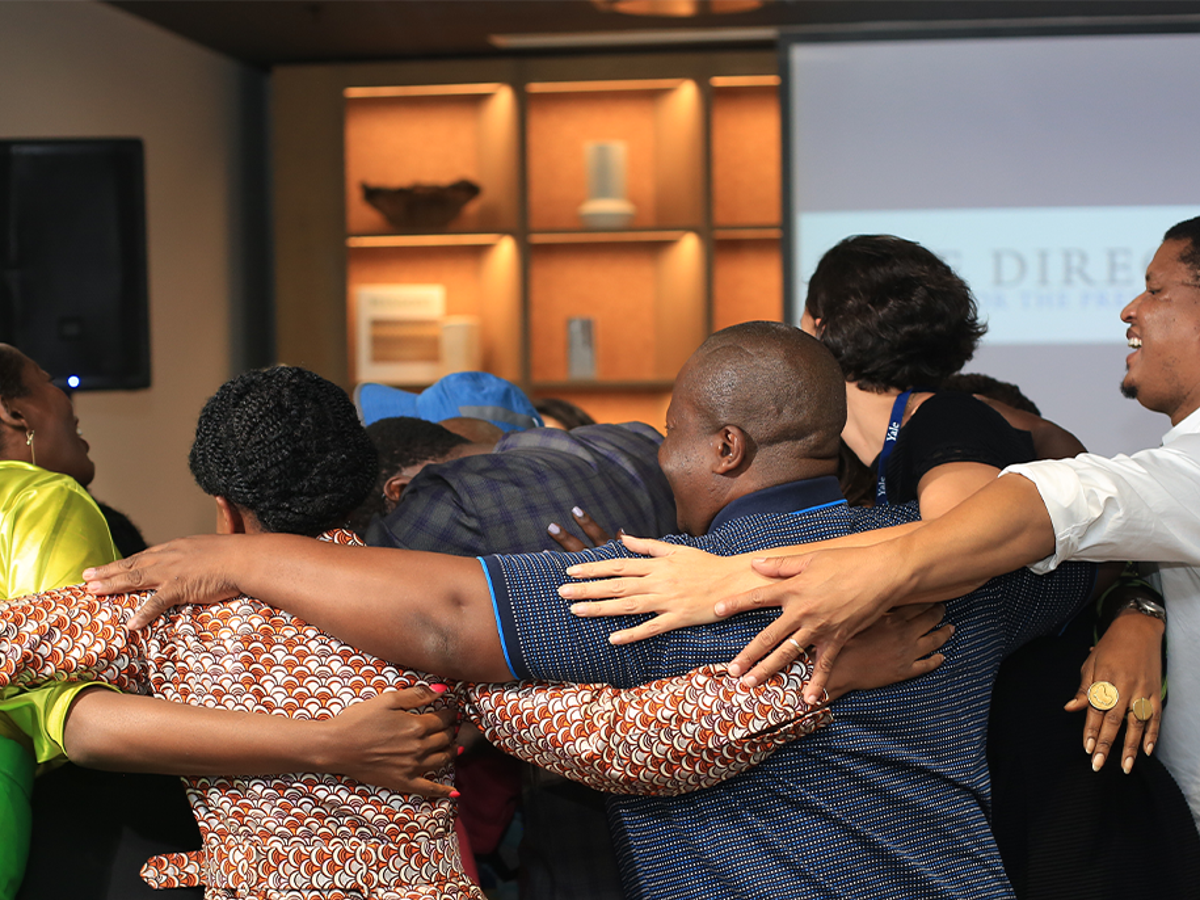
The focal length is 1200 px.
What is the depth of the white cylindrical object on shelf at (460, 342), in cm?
538.3
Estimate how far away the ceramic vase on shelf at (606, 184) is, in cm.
530.1
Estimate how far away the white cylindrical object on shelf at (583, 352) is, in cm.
543.0
